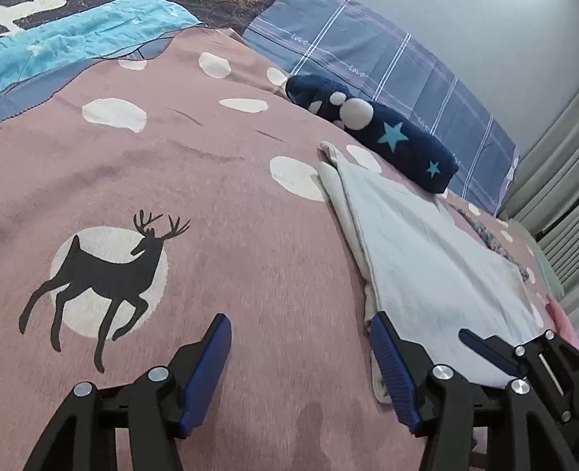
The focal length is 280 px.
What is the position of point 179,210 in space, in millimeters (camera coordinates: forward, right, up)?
(174, -71, 17)

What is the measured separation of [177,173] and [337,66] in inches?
37.53

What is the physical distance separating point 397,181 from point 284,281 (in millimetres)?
333

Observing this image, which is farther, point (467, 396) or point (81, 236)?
point (81, 236)

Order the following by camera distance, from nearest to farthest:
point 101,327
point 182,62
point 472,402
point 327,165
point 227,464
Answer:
1. point 472,402
2. point 227,464
3. point 101,327
4. point 327,165
5. point 182,62

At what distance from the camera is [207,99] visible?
0.336m

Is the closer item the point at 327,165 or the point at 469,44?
the point at 327,165

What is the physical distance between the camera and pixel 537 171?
1.237m

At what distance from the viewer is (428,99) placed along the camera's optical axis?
1006 millimetres

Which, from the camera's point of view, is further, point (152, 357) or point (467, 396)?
point (152, 357)

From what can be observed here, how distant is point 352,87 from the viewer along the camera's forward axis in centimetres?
93.4

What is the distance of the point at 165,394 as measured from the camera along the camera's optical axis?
0.066 meters

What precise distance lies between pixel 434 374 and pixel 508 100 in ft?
5.900

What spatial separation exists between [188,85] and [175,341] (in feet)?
1.192

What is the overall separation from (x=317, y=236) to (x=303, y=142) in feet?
0.552

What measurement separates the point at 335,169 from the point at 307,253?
136 millimetres

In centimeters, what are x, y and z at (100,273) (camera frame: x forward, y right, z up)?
(12.1, -9.8, -1.8)

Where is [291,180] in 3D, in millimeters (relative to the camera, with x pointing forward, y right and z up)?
(253, 1, 50)

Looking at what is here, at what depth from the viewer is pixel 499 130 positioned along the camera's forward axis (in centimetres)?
112.7

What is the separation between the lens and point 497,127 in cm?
112.1

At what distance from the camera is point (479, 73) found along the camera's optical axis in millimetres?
1049

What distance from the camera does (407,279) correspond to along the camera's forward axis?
8.22 inches

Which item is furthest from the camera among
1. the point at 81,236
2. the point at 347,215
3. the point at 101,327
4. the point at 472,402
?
the point at 347,215
